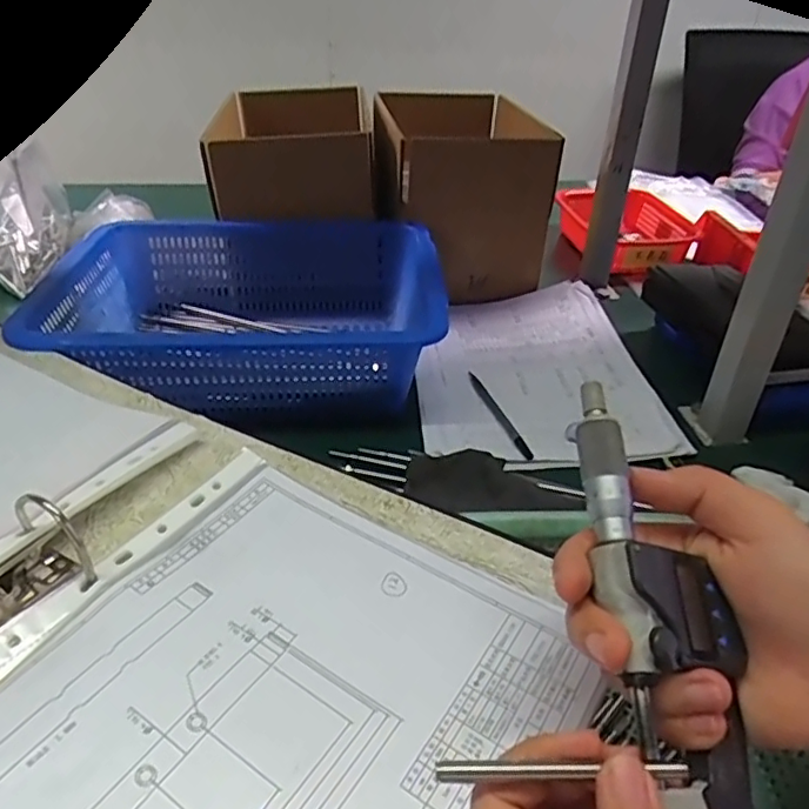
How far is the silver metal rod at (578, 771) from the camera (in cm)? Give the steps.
Edge pixels: (434, 772), (690, 772)
Actual span ≈ 8.1 cm
Span in pixels = 690 − 434 = 256 px
Focal length ≈ 660 px
Distance from the camera = focal length × actual span ÷ span in pixels = 660 × 8.1 ÷ 256 = 20.9 cm
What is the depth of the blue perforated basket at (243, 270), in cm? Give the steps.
Edge pixels: (5, 320), (447, 320)
Actual span ≈ 43.1 cm
Span in pixels = 447 − 5 = 442 px
Distance from the camera = focal length × actual span ÷ span in pixels = 660 × 43.1 ÷ 442 = 64.4 cm
